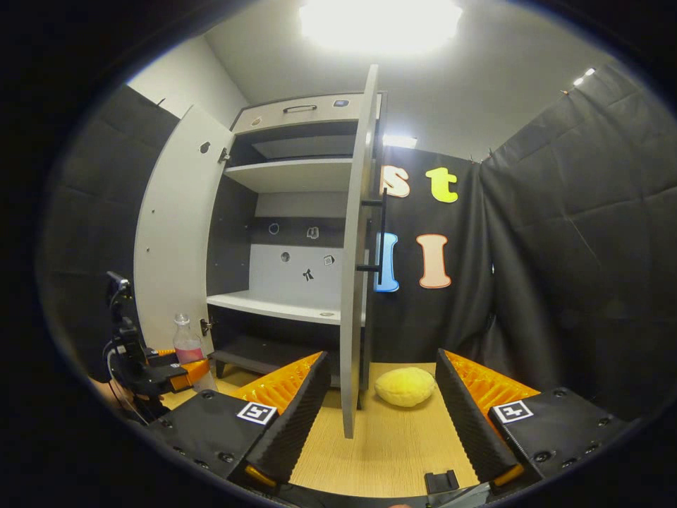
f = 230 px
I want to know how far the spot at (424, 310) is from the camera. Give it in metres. Approximately 0.988 m.
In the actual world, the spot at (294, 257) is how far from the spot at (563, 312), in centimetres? Approximately 109.0 cm.
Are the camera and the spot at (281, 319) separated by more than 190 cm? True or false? False.
